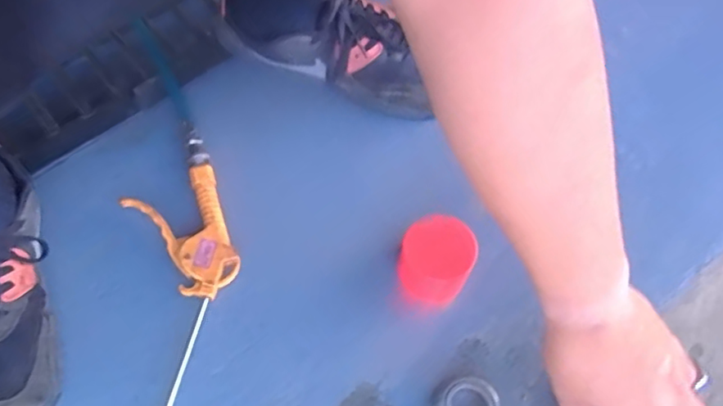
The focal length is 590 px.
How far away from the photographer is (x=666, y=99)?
0.69 metres

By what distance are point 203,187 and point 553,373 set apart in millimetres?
357

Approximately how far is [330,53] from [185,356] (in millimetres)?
323

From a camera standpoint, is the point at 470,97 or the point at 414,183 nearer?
the point at 470,97

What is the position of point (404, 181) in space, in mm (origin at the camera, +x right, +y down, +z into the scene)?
(43, -22, 616)

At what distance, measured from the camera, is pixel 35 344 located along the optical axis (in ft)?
1.51

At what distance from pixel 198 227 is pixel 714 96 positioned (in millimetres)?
572

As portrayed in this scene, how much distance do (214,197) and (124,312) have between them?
13.9 cm

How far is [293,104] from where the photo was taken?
2.158 ft

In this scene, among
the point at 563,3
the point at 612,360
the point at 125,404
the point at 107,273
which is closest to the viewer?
the point at 563,3

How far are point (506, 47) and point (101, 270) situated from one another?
16.82 inches

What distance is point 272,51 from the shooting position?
601 millimetres

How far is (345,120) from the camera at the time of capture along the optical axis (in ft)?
2.13

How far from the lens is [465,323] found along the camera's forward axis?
0.54m

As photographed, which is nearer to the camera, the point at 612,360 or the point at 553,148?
the point at 553,148

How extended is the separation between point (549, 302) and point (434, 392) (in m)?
0.16

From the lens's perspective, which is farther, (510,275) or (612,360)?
(510,275)

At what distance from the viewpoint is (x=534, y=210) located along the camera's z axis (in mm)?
352

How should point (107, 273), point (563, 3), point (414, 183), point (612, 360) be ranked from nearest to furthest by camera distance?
point (563, 3) < point (612, 360) < point (107, 273) < point (414, 183)

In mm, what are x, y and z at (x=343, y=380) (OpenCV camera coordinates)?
(-16, 156, 510)

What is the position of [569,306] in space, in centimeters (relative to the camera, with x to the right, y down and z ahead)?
(12.9, 6.5, 37.8)

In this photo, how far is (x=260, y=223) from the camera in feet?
1.98

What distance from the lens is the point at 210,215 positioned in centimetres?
55.8
